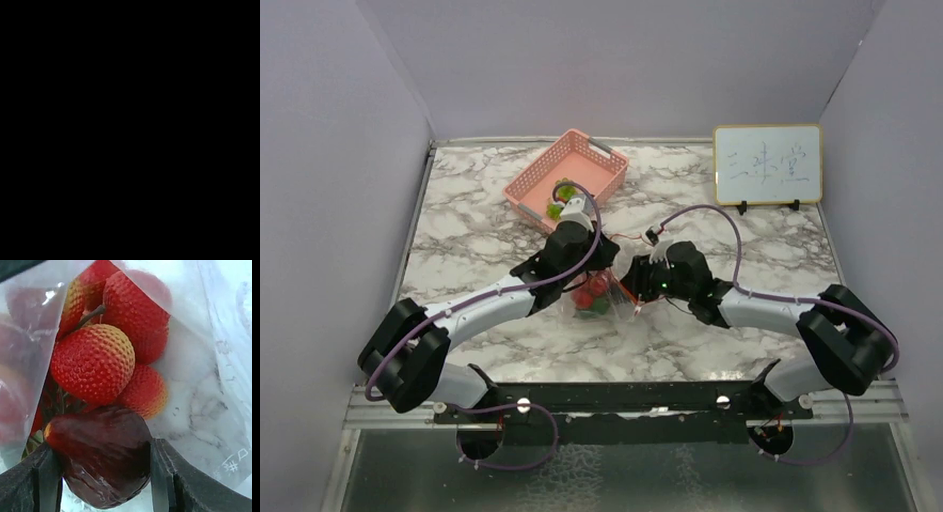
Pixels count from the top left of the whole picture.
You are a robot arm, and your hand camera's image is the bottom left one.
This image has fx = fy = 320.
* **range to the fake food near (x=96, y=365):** 0.159 m
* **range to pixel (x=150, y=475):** 0.142 m
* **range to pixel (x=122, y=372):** 0.164 m
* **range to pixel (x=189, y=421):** 0.201 m
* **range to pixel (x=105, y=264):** 0.201 m
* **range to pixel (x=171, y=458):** 0.111 m
